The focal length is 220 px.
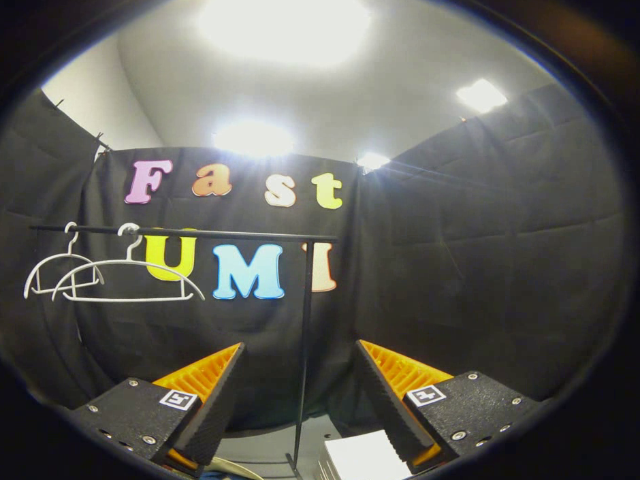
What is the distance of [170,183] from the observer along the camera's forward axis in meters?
0.962

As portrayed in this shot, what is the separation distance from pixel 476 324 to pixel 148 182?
5.487ft

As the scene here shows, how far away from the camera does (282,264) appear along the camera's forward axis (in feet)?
3.571

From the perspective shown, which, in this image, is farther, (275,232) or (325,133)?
(325,133)

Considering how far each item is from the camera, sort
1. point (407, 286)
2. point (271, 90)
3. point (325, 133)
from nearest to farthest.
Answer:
1. point (407, 286)
2. point (271, 90)
3. point (325, 133)

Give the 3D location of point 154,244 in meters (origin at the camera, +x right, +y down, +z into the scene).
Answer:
(-0.824, 0.019, 0.858)

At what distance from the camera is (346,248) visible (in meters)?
1.232

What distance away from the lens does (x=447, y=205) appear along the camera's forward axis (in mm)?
779

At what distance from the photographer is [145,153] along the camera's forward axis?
2.986 feet

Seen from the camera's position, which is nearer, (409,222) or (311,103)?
(409,222)

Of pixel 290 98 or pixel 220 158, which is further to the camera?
pixel 290 98

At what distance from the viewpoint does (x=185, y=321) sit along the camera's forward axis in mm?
802

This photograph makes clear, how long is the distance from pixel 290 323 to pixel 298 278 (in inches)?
10.42

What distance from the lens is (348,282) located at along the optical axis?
3.843ft

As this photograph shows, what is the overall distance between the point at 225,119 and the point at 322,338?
2.959m

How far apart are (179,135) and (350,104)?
7.918 feet

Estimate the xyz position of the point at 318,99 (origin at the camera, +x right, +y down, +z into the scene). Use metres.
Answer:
(0.036, -1.879, 2.068)

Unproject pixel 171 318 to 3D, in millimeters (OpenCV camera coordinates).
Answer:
(-679, 413, 768)

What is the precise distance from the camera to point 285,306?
1.035 meters

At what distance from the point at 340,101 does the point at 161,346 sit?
2.996 m

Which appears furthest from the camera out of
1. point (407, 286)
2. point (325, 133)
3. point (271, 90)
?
point (325, 133)

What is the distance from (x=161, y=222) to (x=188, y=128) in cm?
234.7

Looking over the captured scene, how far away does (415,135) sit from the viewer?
264.4cm
